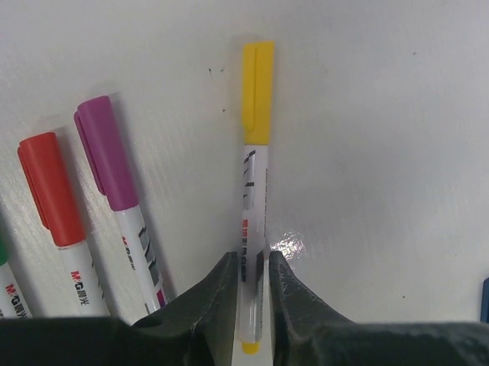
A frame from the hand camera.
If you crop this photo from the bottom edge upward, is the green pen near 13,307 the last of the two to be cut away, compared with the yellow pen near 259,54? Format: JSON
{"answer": "no"}
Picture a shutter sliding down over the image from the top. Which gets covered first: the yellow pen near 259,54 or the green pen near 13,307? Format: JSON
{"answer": "the yellow pen"}
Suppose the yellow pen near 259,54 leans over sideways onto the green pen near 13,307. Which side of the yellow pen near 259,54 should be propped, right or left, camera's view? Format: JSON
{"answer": "left"}
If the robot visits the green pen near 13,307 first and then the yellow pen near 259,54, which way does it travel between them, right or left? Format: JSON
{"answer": "right"}
